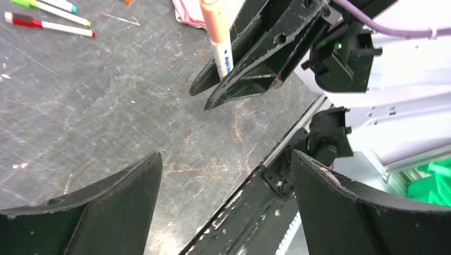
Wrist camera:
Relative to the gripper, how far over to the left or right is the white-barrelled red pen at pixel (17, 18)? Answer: Roughly 30.7 centimeters to the left.
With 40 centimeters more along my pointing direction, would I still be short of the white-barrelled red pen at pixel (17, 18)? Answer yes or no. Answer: No.
